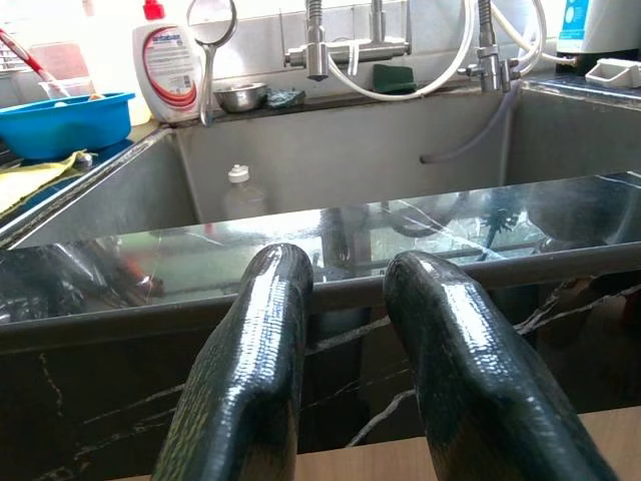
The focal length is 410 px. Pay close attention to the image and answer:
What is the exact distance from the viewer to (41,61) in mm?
589

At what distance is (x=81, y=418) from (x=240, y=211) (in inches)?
16.83

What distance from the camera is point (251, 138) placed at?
24.05 inches

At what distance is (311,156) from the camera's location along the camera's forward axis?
63.0cm

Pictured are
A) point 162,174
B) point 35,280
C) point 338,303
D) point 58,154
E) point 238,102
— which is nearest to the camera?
point 338,303

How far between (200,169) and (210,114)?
0.09 metres

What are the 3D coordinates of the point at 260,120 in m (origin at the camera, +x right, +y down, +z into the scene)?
(-0.092, -0.176, 0.601)

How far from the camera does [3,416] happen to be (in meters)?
0.18

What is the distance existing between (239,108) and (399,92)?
0.24 meters

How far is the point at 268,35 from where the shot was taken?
59.9cm

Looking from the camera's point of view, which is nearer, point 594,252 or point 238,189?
point 594,252

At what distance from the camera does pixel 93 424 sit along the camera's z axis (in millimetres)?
183

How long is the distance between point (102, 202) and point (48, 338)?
0.799 feet

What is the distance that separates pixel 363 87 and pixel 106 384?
1.853ft

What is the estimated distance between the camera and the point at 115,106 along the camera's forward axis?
46.8 cm

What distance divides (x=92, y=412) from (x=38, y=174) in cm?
29.2

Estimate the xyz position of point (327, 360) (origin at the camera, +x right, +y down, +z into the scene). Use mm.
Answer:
(2, 52, 173)

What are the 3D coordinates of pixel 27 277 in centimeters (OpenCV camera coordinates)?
(-14.3, 1.8, 19.4)

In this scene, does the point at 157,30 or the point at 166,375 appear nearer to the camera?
the point at 166,375

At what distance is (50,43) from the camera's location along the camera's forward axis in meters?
0.58

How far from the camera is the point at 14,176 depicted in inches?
14.95

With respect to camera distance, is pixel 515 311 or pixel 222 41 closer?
pixel 515 311

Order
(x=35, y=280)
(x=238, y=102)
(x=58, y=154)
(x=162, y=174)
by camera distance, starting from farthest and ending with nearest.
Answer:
(x=238, y=102), (x=162, y=174), (x=58, y=154), (x=35, y=280)
